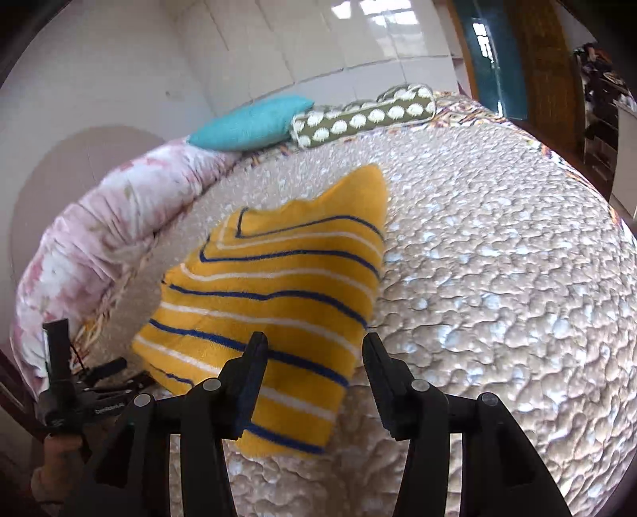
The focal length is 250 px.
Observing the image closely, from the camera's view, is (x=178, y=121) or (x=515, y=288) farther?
(x=178, y=121)

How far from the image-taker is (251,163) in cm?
77.8

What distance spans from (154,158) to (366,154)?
23.91 inches

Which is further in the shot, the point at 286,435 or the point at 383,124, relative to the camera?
the point at 383,124

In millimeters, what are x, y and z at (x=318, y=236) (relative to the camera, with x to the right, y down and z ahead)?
(3, -30, 195)

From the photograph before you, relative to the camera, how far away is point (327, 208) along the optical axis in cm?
25.1

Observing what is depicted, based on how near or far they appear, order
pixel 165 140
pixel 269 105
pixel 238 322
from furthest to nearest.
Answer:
pixel 165 140 > pixel 269 105 > pixel 238 322

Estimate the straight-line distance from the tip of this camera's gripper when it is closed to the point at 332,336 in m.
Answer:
0.015

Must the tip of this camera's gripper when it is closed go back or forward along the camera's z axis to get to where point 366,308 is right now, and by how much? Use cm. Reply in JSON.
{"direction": "forward", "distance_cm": 3.5}

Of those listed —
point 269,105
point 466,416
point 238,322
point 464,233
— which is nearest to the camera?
point 466,416

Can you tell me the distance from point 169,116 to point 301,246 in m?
2.170

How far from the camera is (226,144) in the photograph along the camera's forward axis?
0.689 m

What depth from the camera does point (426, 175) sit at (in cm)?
31.6

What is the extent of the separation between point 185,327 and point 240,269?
0.069 metres

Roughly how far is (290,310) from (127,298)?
43.6 centimetres

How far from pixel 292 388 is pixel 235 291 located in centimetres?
9.4

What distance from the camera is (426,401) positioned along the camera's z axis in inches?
2.58

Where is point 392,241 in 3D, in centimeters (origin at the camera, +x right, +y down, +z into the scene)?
(8.0, -3.2, 24.3)

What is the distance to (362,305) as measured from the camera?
162 millimetres

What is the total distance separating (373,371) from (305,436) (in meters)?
0.055

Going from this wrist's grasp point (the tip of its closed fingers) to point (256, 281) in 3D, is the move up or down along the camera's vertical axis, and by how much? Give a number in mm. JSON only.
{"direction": "up", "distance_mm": 30}

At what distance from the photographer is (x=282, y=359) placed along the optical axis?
12.9 cm

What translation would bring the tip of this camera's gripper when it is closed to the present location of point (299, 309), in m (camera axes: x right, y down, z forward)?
(-0.011, -0.014, 0.020)

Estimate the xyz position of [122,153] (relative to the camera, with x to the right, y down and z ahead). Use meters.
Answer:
(-1.321, -0.824, 1.138)

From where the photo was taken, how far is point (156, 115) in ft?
4.381

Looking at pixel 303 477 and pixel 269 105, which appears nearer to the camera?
pixel 303 477

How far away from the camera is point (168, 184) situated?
1.903 ft
